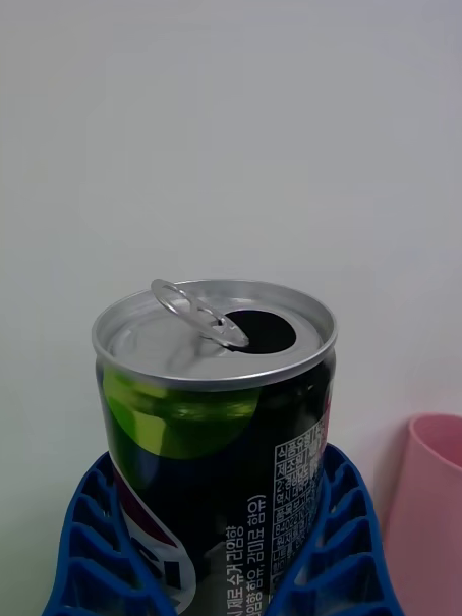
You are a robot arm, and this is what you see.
Operator: Please report the distance between the lens and the spot at (x=398, y=75). Tell me briefly.
Robot: About 14.9 inches.
Operator: What's the extra depth of the spot at (x=445, y=272) beyond the spot at (x=78, y=324)? Tell me briefly.
Robot: Roughly 6.8 inches.
Operator: If you measured straight from the spot at (x=440, y=131) to the spot at (x=445, y=272) with a ruler, what would you get? Answer in a sentence.
Robot: That's roughly 6.1 inches.
